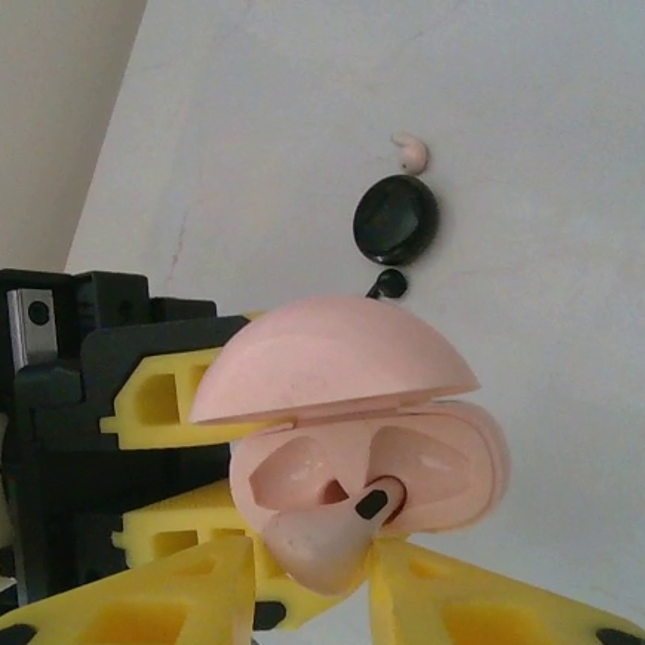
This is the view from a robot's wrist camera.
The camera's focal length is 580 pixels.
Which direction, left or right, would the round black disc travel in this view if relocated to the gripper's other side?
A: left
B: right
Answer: A
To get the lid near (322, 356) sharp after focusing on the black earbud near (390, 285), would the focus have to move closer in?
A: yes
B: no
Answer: A
